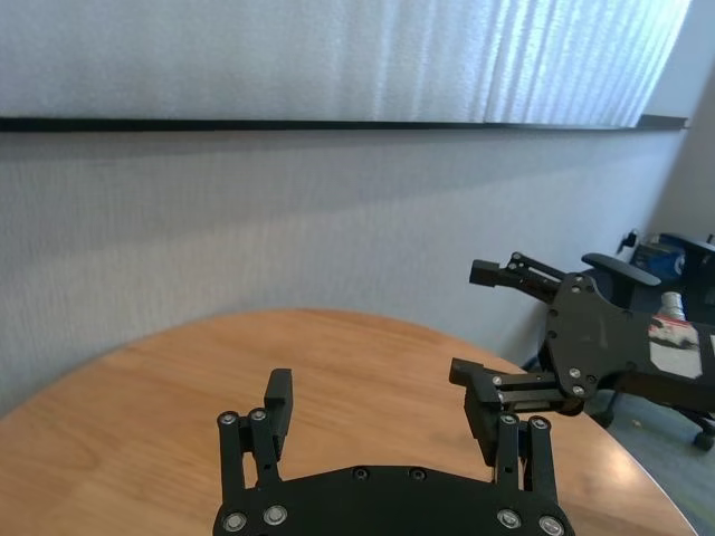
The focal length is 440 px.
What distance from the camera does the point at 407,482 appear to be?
0.112 m

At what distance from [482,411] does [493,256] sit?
3.515ft

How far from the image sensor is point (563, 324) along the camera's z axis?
25.7 centimetres

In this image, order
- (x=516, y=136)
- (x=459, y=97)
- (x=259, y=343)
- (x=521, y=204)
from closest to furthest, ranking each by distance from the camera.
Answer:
(x=259, y=343) → (x=459, y=97) → (x=516, y=136) → (x=521, y=204)

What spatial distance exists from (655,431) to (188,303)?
1.802 meters

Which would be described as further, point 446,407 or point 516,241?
point 516,241

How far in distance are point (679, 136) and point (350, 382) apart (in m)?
2.626

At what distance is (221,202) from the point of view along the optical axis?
1.715 ft

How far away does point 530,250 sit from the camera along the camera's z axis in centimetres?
135.3

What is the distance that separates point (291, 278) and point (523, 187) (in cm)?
75.6

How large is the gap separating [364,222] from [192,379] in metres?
0.384

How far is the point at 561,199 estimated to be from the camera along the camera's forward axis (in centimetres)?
137.9

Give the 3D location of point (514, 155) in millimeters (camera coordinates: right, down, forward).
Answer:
(382, -275, 1029)

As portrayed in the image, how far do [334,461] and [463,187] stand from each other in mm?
679

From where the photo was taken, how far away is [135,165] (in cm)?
43.7

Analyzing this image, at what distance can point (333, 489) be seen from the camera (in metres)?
0.108

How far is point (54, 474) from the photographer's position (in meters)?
0.339

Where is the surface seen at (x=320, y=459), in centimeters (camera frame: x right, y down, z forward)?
(-2.8, 16.3, 38.2)

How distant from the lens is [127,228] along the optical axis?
45.5cm

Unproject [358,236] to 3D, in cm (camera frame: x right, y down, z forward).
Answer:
(1.0, -6.0, 73.1)

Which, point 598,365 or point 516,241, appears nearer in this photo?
point 598,365

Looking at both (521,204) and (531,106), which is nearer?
(531,106)

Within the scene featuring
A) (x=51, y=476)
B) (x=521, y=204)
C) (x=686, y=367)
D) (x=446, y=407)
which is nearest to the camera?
(x=686, y=367)
